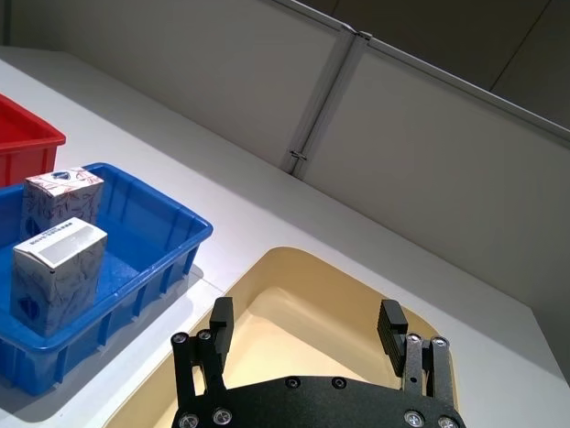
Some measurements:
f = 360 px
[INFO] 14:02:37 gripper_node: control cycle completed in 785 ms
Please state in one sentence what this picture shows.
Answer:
The picture shows a black two-fingered gripper above a beige bin on a white surface, with a blue bin containing two small boxes and part of a red bin to the left.
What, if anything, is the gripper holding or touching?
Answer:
The gripper does not appear to be holding anything.
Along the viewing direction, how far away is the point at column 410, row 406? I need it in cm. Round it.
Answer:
11 cm
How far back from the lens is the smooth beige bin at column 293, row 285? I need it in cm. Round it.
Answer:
49 cm
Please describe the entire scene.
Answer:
A white work surface holds a beige bin, a blue bin with two small patterned boxes inside, and a red bin that is only partly visible at the left edge. Pale panels joined by a metal post stand behind the surface. The black fingers of a gripper appear at the bottom of the view, in front of the beige bin.
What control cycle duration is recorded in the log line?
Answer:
785 ms
